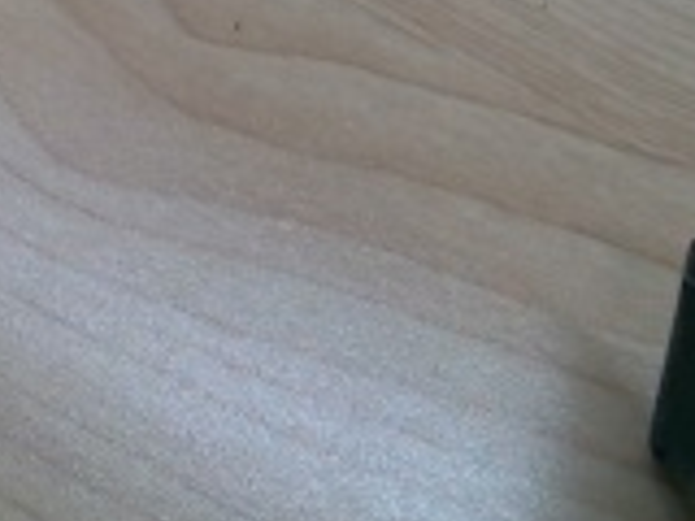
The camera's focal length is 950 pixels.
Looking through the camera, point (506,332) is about 11.1 cm away.
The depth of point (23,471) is 9.3 cm.
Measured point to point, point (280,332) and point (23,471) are 3.1 cm apart.
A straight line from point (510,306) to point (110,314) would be 4.5 cm long.
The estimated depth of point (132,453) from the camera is 9.7 cm.
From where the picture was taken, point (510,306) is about 11.3 cm away.
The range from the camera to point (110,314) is 10.2 cm.
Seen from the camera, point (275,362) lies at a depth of 10.4 cm.
